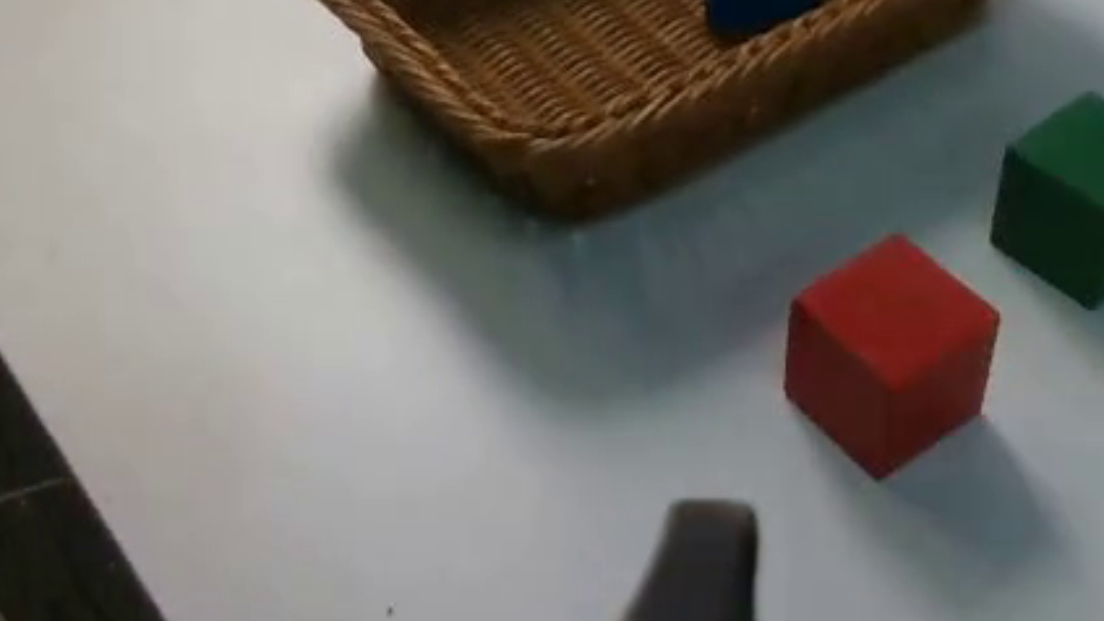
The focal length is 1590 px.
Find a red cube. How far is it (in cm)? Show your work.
Position in the image: (891, 348)
Edges: (819, 429), (957, 279)
Span in the image = √((957 − 819)² + (429 − 279)²) = 204 px
Actual span ≈ 6.8 cm
Distance from the camera = focal length × actual span / span in the image = 1590 × 6.8 / 204 = 53.0 cm
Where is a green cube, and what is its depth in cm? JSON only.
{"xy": [1092, 194], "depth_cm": 55.6}
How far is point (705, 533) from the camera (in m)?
0.108
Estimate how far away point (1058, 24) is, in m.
0.710
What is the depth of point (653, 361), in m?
0.557
